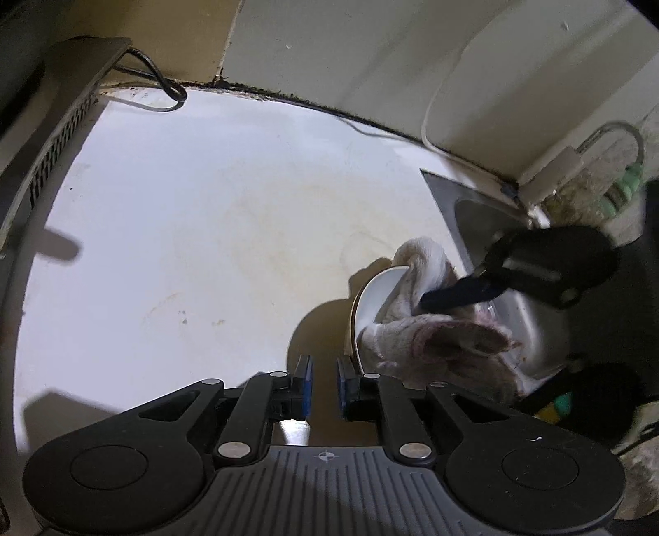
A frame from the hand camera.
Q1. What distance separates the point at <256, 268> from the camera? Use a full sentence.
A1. From the lens, the point at <256, 268> is about 23.9 cm away.

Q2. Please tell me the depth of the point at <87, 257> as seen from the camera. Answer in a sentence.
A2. The distance between the camera and the point at <87, 257> comes out to 17.7 cm.

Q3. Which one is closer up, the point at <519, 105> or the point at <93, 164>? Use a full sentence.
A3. From the camera's viewpoint, the closer of the point at <519, 105> and the point at <93, 164> is the point at <93, 164>.

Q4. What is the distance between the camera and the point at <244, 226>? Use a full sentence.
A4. The camera sees the point at <244, 226> at a depth of 25.1 cm.

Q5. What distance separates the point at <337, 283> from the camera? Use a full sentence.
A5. The estimated depth of the point at <337, 283> from the camera is 26.7 cm.

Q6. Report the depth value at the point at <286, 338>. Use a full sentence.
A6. From where the picture was taken, the point at <286, 338> is about 22.4 cm away.

